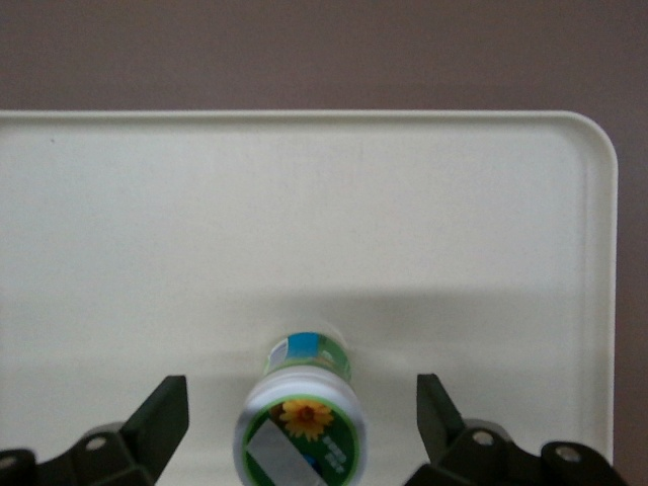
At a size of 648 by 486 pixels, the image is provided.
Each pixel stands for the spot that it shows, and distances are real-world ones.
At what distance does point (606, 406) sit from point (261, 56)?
30.0 centimetres

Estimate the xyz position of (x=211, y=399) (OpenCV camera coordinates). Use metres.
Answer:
(-0.071, 0.095, 0.236)

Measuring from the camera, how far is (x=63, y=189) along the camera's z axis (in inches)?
9.06

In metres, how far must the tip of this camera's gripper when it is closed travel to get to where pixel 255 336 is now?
0.088

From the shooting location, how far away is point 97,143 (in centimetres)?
23.0

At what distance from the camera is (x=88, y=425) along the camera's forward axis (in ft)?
0.770

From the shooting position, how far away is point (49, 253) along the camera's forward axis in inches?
9.10

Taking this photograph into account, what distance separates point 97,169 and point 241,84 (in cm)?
9.9

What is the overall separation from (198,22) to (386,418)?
26.5 cm

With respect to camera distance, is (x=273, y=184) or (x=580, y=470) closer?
(x=580, y=470)

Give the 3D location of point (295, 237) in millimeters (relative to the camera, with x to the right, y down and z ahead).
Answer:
(-20, -4, 234)

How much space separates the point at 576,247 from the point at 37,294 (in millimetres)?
329

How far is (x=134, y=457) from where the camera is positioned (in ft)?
0.338

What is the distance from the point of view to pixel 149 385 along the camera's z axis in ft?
0.771

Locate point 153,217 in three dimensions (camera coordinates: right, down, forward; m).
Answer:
(-0.105, -0.016, 0.232)

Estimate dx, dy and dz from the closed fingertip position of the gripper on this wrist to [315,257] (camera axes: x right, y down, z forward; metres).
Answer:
(0.002, -0.045, 0.080)

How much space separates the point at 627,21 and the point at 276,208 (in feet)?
0.794

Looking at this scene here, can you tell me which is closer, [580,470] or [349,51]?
[580,470]

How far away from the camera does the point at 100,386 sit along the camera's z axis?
234mm

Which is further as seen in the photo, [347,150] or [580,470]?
[347,150]

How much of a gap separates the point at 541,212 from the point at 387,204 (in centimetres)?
9.5

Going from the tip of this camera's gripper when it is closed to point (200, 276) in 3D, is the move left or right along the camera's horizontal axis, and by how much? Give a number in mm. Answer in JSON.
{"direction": "left", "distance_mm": 67}

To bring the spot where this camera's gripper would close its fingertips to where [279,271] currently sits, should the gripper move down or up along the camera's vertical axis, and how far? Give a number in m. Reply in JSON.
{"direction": "up", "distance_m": 0.036}

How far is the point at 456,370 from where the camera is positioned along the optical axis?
23.9 cm

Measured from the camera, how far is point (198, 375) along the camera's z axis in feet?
0.772
